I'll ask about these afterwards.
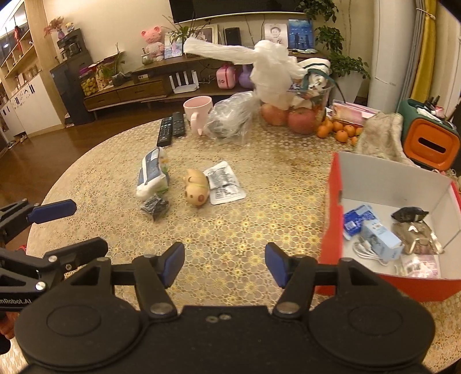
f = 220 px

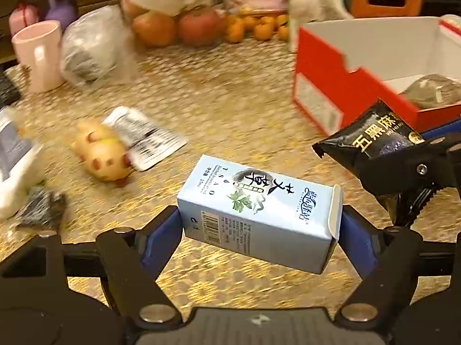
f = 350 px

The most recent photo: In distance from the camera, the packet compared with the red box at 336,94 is closer.
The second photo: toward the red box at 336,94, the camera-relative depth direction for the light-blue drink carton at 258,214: farther
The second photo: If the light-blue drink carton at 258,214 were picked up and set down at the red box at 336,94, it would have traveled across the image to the right.
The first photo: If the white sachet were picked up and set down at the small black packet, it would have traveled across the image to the left.
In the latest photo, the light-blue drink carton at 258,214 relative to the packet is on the left.
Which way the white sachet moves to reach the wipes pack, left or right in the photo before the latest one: left.
